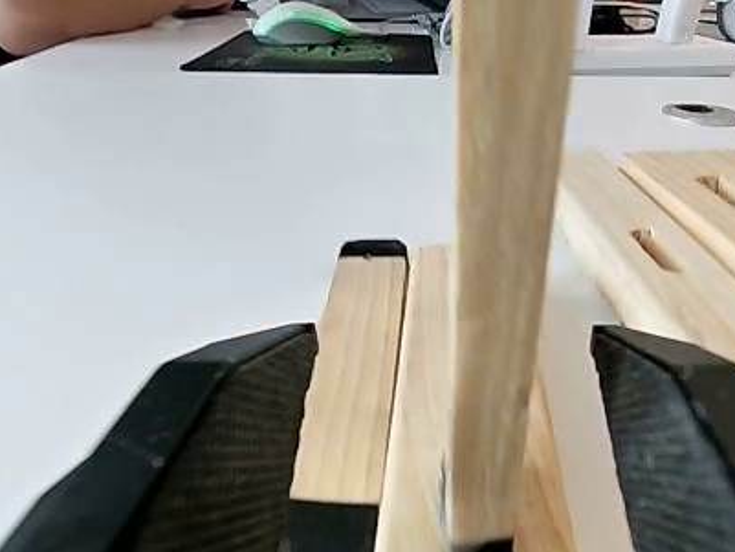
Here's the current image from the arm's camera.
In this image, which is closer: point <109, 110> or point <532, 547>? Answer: The closer one is point <532, 547>.
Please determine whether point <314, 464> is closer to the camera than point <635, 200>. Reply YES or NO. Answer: YES
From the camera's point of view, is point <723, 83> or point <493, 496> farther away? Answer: Point <723, 83> is the farther one.
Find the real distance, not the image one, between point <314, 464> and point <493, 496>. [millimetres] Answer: I get 53 mm.
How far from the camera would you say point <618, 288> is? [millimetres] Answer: Its depth is about 168 mm.
